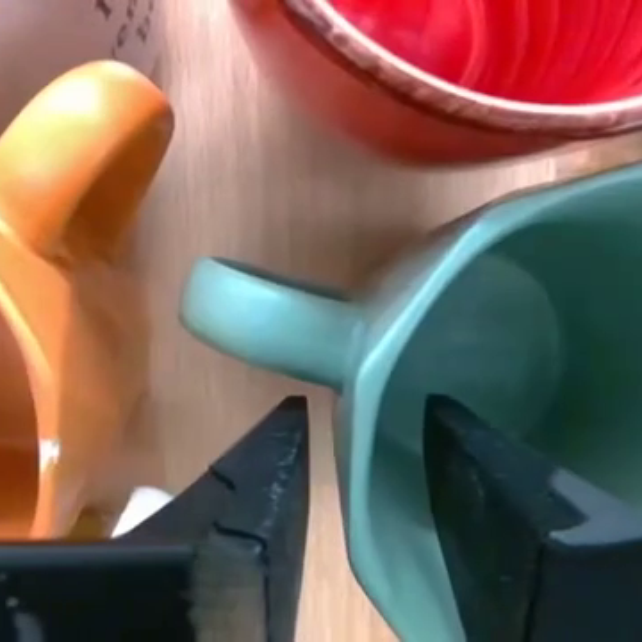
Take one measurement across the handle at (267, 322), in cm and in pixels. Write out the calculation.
Actual size ≈ 1.4 cm
Endpoints: (255, 362), (282, 279)
Size in pixels = √((282 - 255)² + (362 - 279)²) = 87 px
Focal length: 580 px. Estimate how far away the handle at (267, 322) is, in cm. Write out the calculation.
Depth = focal length × actual size / size in pixels = 580 × 1.4 / 87 = 9.3 cm
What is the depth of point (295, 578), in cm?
8.3
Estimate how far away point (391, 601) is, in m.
0.083
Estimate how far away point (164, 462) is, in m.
0.177
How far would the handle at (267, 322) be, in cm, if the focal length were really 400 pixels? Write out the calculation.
Depth = focal length × actual size / size in pixels = 400 × 1.4 / 87 = 6.4 cm
